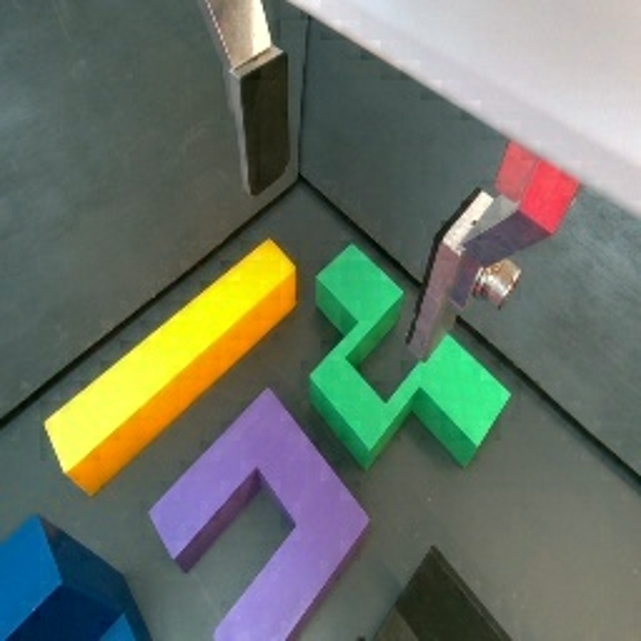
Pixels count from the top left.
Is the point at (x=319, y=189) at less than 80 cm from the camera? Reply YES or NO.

YES

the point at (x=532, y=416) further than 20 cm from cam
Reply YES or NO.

YES

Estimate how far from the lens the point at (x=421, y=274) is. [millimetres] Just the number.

364

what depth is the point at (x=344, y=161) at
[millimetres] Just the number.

405

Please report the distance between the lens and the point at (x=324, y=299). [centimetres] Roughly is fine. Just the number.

34

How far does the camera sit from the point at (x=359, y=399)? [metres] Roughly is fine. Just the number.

0.28

